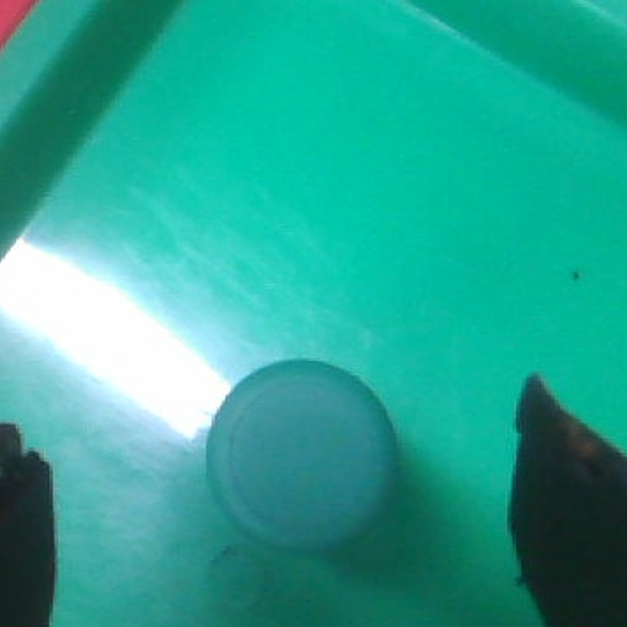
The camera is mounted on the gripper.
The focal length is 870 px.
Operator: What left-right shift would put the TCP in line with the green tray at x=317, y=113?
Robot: Right by 14 mm
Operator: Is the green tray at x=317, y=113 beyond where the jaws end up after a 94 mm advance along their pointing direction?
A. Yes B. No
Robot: A
